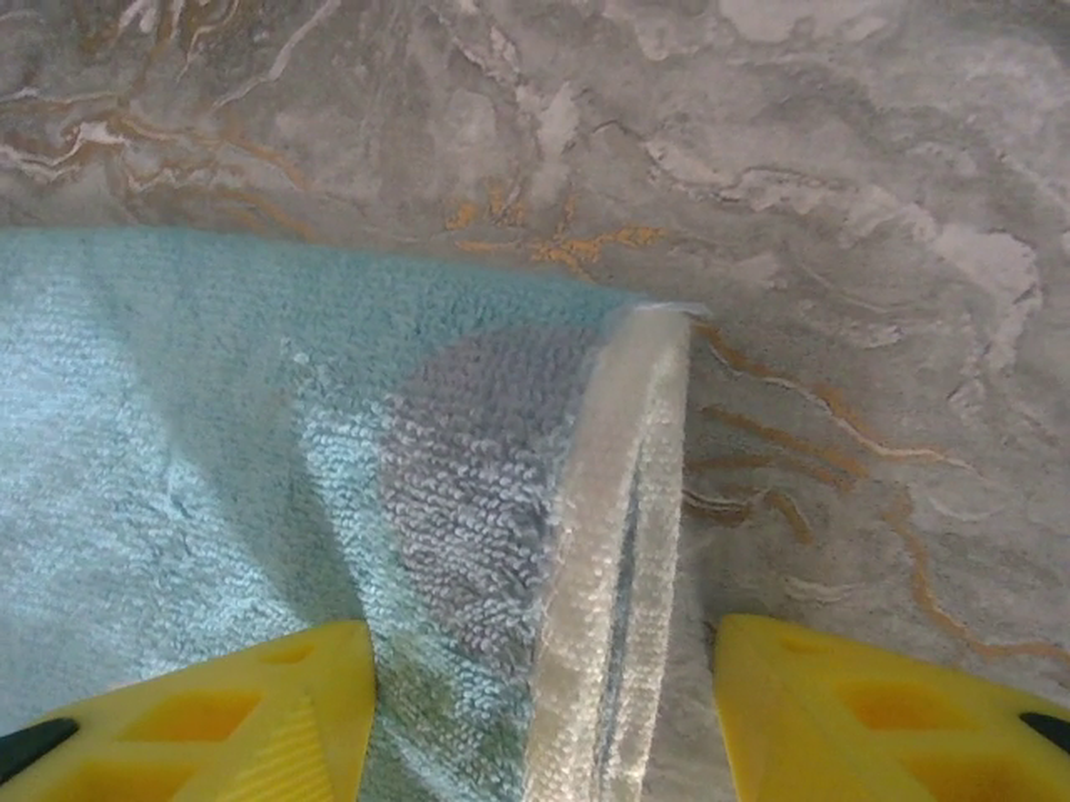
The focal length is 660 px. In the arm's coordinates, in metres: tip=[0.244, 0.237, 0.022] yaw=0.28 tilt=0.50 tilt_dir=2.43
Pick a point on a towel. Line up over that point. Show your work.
Towel: pixel (264, 441)
Where the gripper would land: (544, 648)
Offset right in the image ~ -0.039 m
Offset up in the image ~ 0.030 m
Image right, in the arm's axes = (cos(yaw), sin(yaw)) = (cos(0.28), sin(0.28)) = (0.961, 0.276)
Image up, in the arm's axes = (-sin(yaw), cos(yaw)) = (-0.276, 0.961)
Move = offset right * image right + offset up * image up = -0.039 * (0.961, 0.276) + 0.030 * (-0.276, 0.961) = (-0.046, 0.018) m
New position = tip + move = (0.244, 0.237) + (-0.046, 0.018) = (0.198, 0.255) m
Length of the move = sqrt((-0.046)**2 + 0.018**2) = 0.049 m
Already lined up (within 0.02 m)? 0.049 >= 0.02, so no
